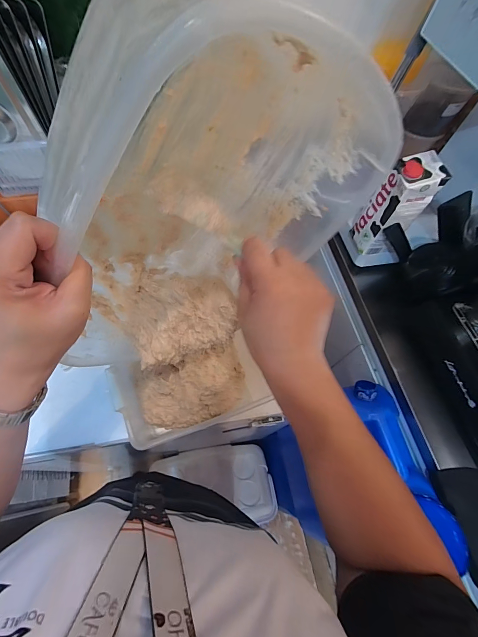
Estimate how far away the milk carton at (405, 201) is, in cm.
62.2
